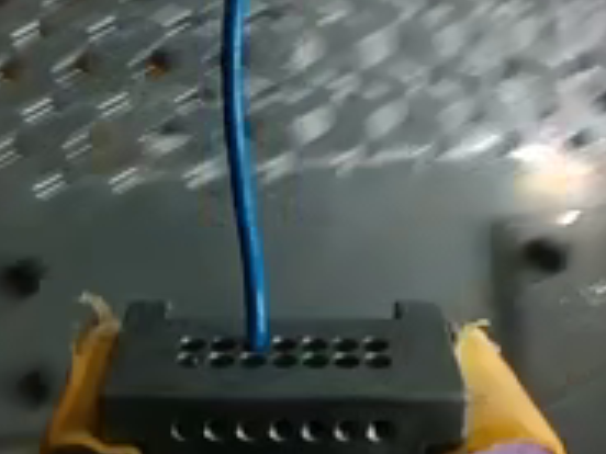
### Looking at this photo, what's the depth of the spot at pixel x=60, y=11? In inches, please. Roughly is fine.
Approximately 10 in

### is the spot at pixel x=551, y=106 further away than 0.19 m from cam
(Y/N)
Y

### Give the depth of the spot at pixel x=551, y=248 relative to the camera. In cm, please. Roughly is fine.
Approximately 27 cm

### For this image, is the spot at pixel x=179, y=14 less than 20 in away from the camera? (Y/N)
Y

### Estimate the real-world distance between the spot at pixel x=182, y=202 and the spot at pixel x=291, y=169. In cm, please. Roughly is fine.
Approximately 3 cm

